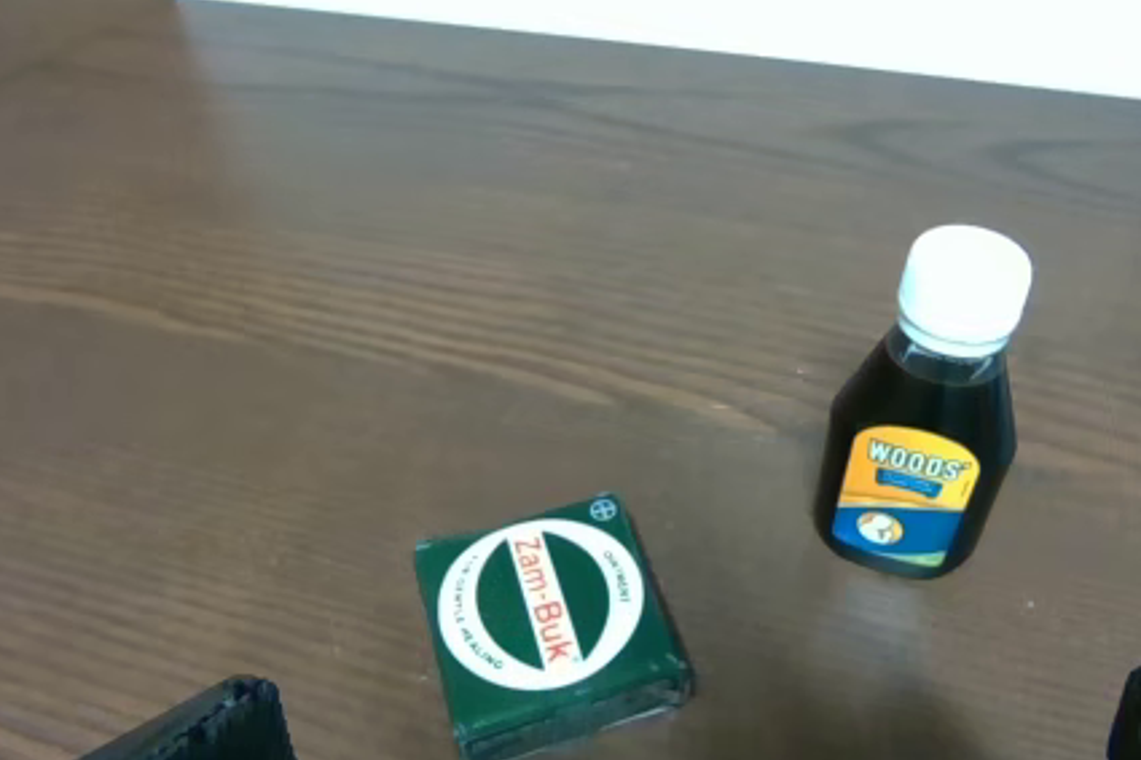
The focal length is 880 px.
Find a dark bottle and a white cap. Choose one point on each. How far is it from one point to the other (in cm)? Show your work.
Dark bottle: pixel (922, 414), depth ≈ 23.6 cm
White cap: pixel (970, 264), depth ≈ 21.5 cm
Difference in the image plane ≈ 3.8 cm
Depth difference = 23.6 - 21.5 = 2.1 cm
Distance = sqrt(difference in the image plane^2 + depth difference^2) = sqrt(3.8^2 + 2.1^2) = 4.3 cm
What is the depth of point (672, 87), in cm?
54.6
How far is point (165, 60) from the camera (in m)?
0.568
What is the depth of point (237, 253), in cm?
40.8
